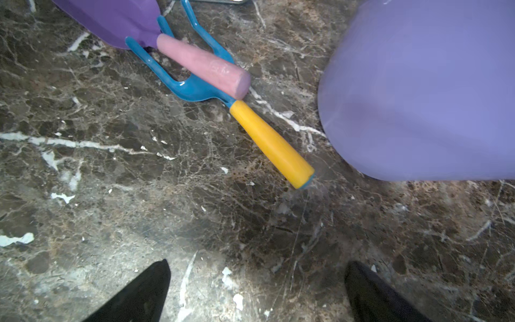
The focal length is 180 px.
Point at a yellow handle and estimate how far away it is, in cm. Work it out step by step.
Position in the image: (290, 163)
Edge pixels: (232, 105), (308, 181)
Apparent span = sqrt((308 - 232)^2 + (181 - 105)^2) = 107 px
True span ≈ 9.9 cm
Distance from the camera = focal length * true span / apparent span = 180 * 9.9 / 107 = 16.7 cm
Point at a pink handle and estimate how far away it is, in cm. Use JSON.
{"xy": [220, 73], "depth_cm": 16.0}
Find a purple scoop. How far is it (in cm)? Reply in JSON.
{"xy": [115, 19], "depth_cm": 18.6}
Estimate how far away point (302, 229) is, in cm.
18.2
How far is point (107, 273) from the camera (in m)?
0.15
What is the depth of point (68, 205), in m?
0.16
